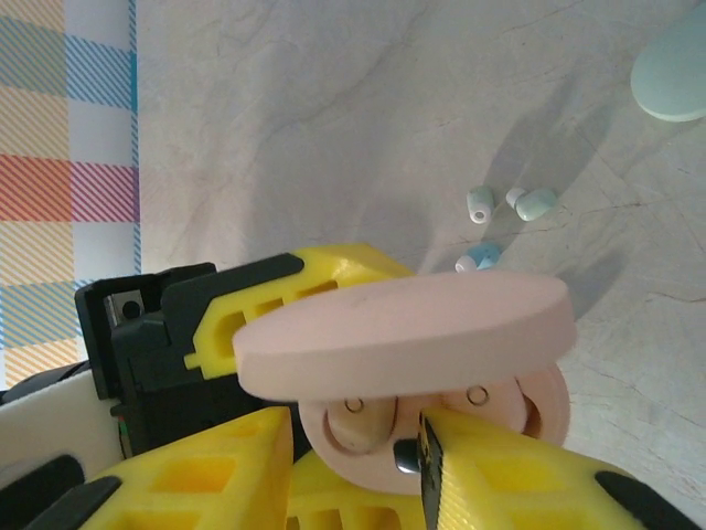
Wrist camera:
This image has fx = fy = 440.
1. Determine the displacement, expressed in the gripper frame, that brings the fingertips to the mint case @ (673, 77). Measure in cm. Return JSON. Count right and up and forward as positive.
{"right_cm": 13.9, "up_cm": 6.4, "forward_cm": 13.6}
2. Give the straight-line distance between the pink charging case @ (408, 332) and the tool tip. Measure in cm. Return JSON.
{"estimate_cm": 4.2}
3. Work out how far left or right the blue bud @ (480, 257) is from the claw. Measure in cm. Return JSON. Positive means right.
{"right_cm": 7.8}
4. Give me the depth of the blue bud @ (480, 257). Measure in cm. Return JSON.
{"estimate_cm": 26.4}
